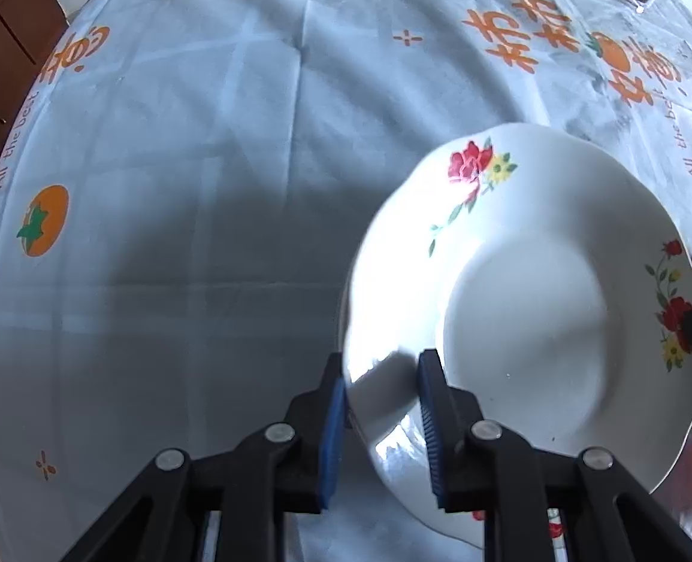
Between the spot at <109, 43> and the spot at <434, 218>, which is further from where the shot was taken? spot at <109, 43>
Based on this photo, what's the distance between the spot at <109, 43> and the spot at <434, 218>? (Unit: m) 0.342
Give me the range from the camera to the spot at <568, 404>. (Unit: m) 0.137
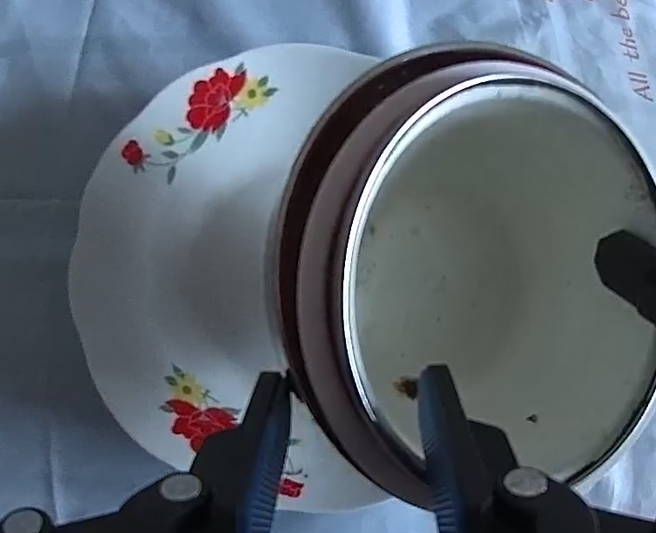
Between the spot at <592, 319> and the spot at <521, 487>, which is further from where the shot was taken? spot at <592, 319>
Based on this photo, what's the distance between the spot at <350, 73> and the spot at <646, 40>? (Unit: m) 0.253
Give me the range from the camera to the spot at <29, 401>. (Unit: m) 0.204
